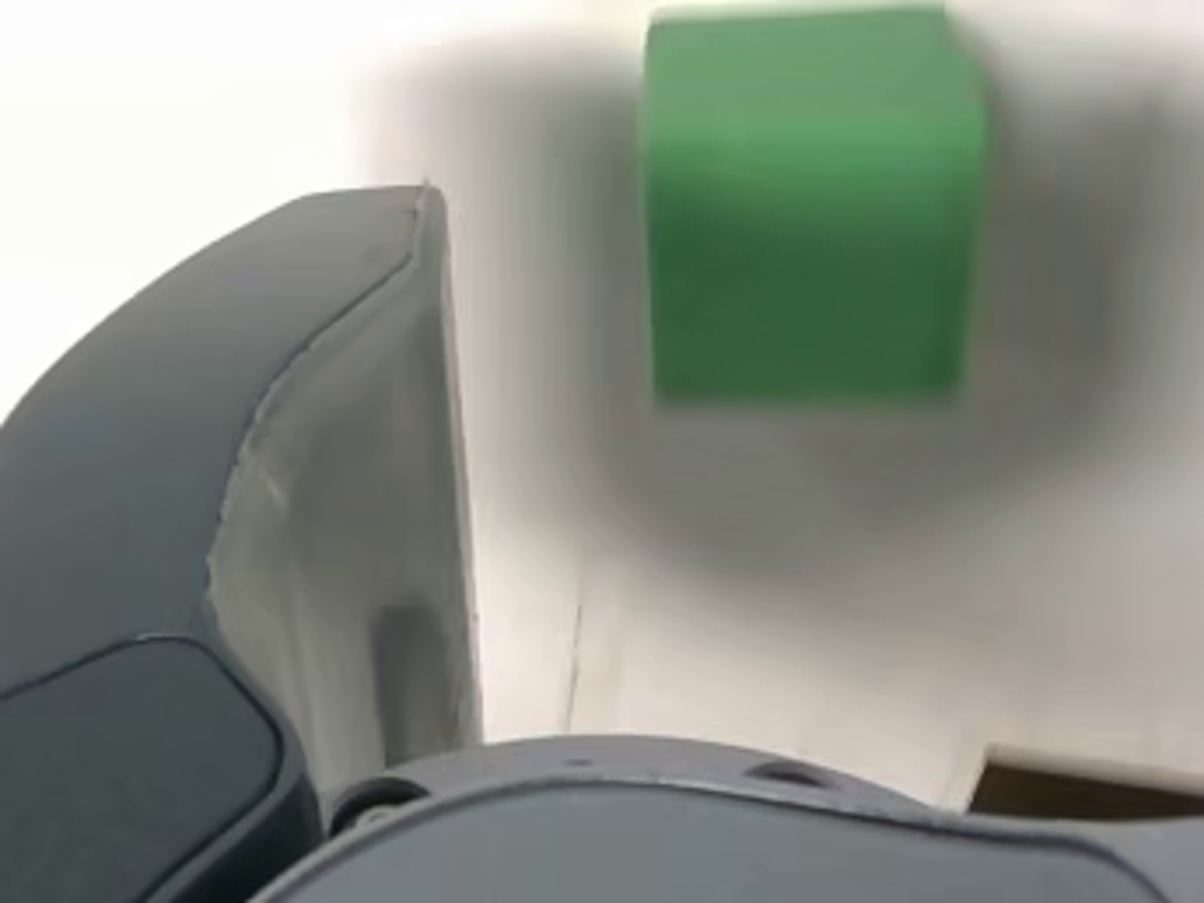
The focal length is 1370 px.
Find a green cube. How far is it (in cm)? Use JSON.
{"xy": [810, 134], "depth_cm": 15.8}
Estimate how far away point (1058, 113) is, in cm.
19.0
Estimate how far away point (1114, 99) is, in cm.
18.7
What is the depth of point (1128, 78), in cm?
18.5
